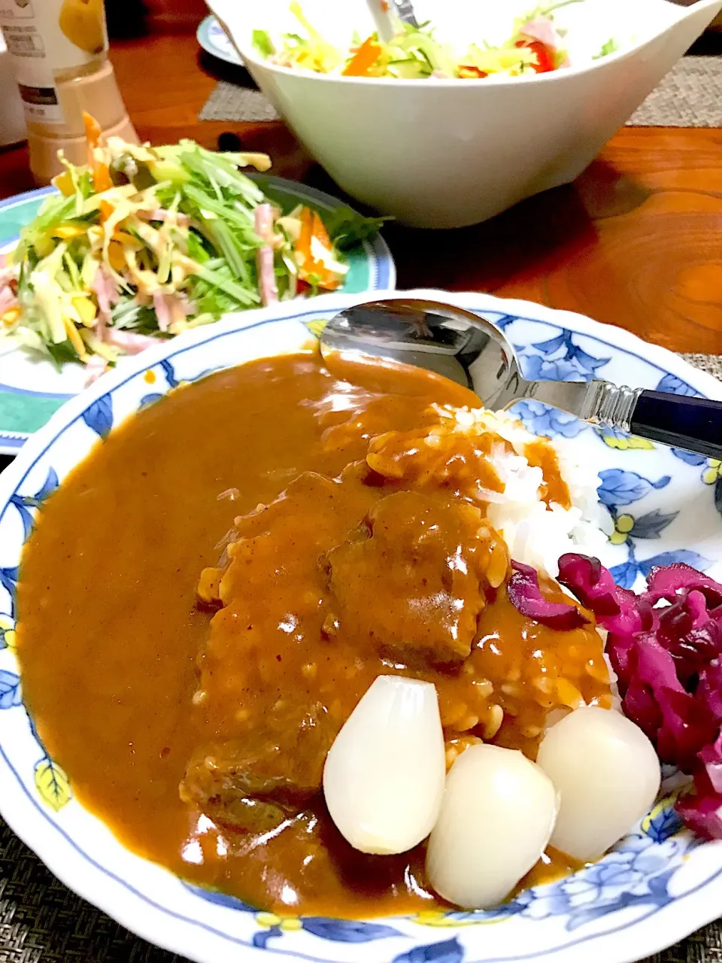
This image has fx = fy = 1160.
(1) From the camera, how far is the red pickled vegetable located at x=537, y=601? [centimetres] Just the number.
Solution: 33.1
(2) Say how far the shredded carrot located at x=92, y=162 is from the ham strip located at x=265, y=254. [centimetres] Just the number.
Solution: 8.7
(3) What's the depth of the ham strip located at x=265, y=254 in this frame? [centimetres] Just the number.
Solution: 49.3
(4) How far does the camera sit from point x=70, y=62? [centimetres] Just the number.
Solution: 53.1
